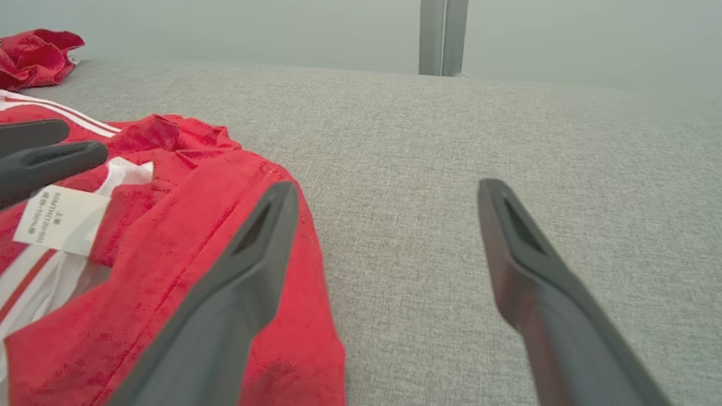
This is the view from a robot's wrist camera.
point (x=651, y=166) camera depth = 0.30 m
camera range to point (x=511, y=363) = 0.20 m
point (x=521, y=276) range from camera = 0.08 m
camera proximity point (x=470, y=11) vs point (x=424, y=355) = point (x=424, y=355)
